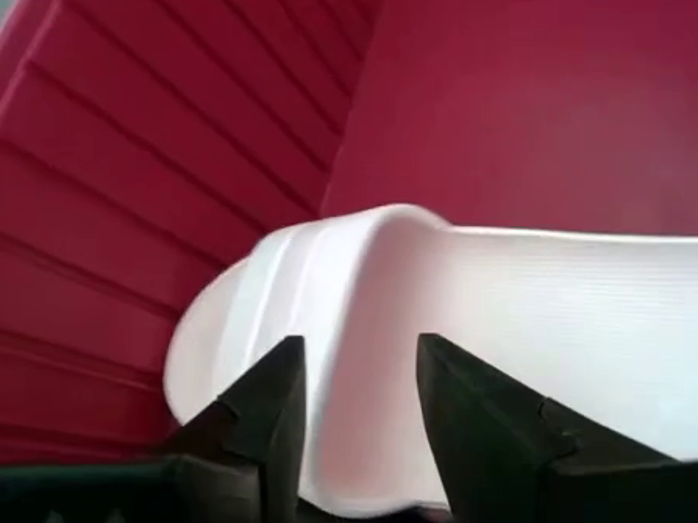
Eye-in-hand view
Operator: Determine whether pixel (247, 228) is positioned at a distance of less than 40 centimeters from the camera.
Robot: Yep
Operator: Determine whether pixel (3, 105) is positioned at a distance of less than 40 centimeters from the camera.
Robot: Yep
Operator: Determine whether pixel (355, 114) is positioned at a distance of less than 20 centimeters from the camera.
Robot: Nope
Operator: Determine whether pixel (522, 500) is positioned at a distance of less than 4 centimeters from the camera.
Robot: Nope
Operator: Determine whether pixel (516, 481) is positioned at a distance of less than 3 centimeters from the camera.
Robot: Nope
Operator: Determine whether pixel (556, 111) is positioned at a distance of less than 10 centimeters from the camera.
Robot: Nope
